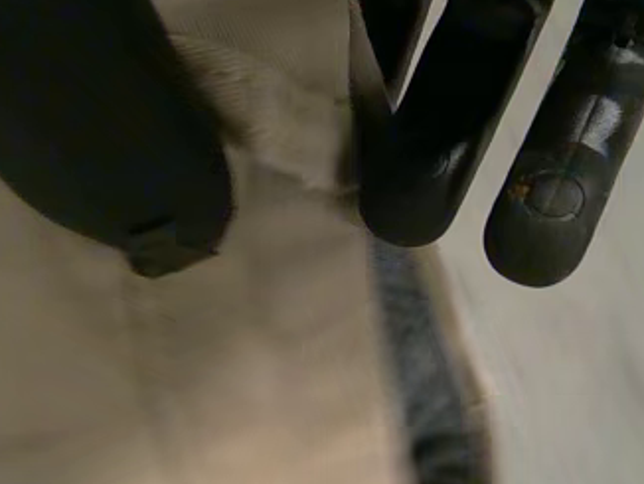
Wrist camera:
The surface at (479, 336) sits 62.0 centimetres from the camera.
The distance between the lens and the surface at (526, 303) is 60.5 centimetres.
A string stretched from the surface at (469, 83) to the surface at (526, 303) would measure 50.1 centimetres.
The surface at (469, 83) has a depth from the camera of 12.7 centimetres.
